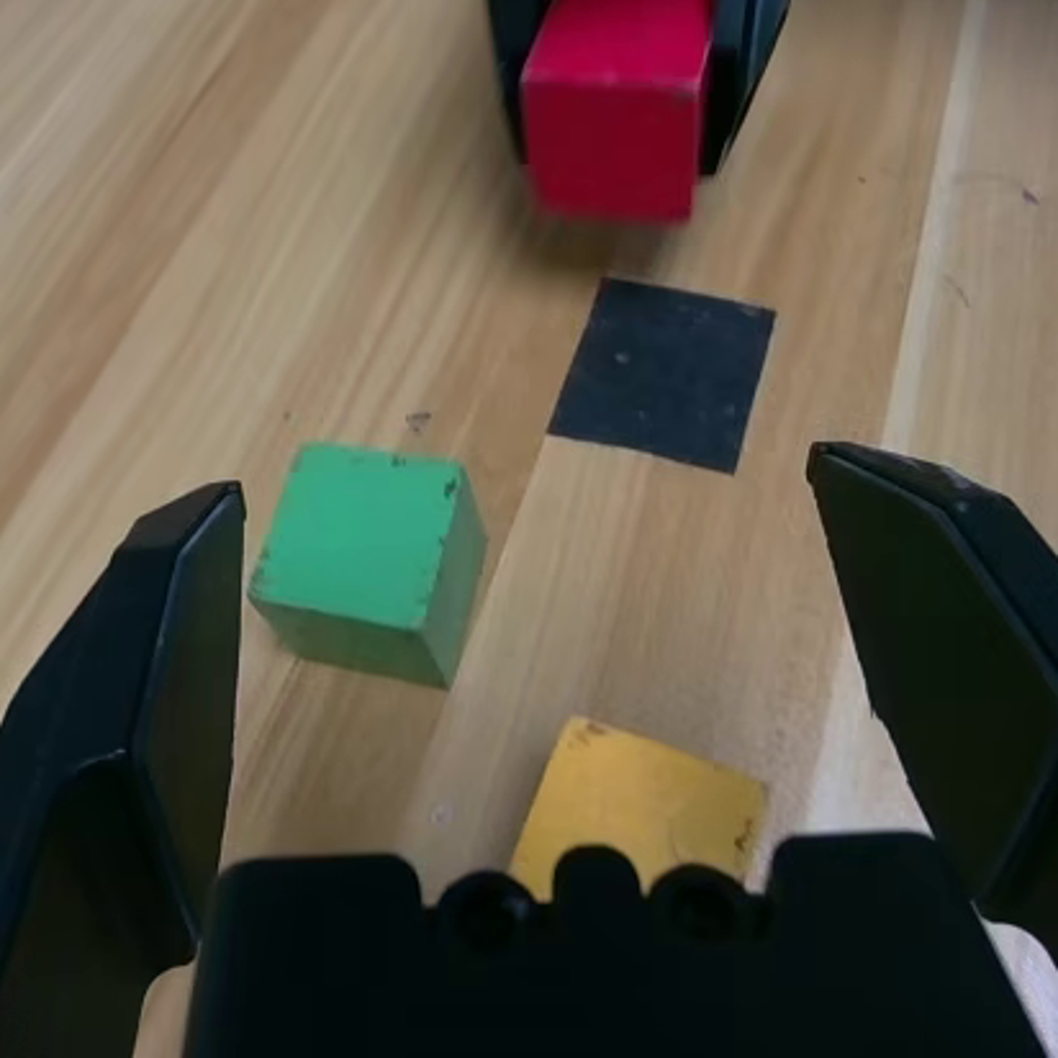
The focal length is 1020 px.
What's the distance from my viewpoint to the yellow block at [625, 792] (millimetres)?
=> It's 186 millimetres away.
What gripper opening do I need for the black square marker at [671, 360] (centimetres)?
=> I'd put it at 4.7 centimetres.
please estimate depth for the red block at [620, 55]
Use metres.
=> Maybe 0.223 metres.
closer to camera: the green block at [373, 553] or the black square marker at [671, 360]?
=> The green block, it seems.
